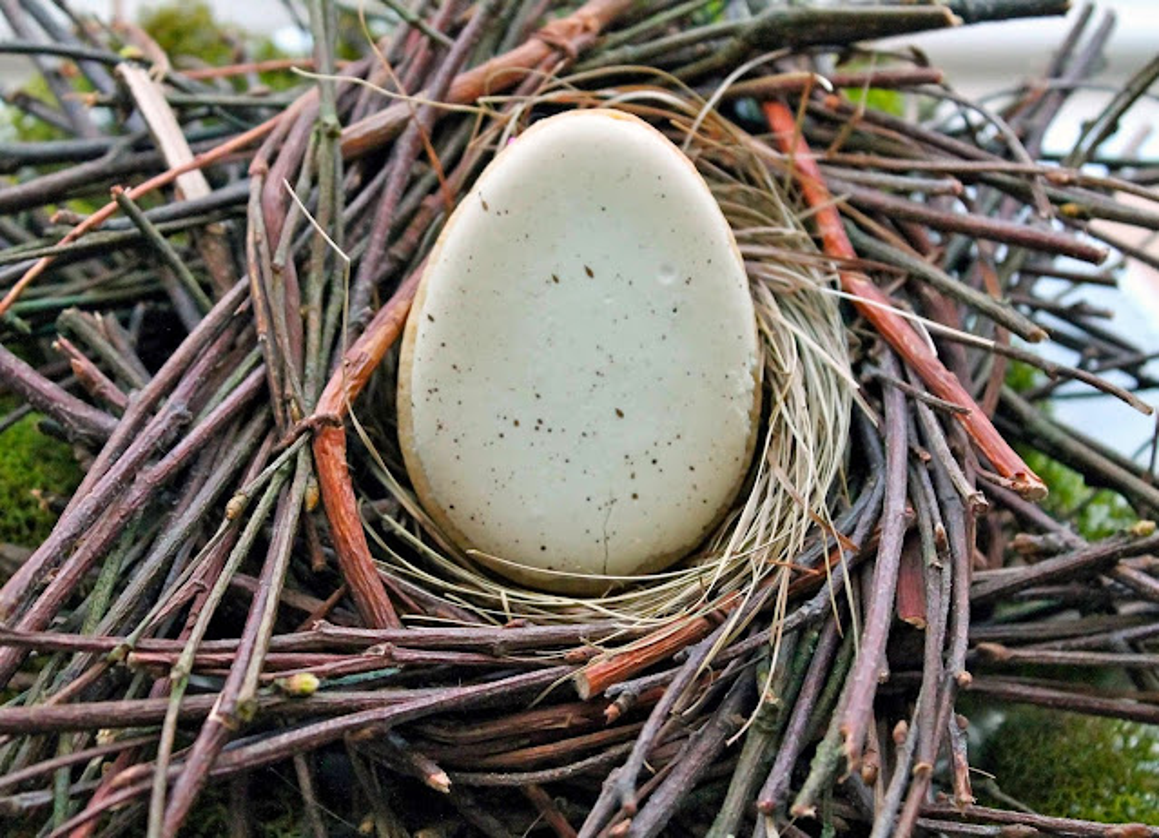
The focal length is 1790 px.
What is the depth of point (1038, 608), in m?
0.283
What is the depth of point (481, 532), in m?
0.279
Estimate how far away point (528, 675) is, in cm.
25.0
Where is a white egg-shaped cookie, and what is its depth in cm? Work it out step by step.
Pixel: (583, 358)
Edges: (561, 590), (601, 111)
Span in pixels = √((601 − 561)² + (590 − 111)²) = 481 px
Physical span ≈ 7.4 cm
Distance = focal length × physical span ÷ span in pixels = 1790 × 7.4 ÷ 481 = 27.5 cm
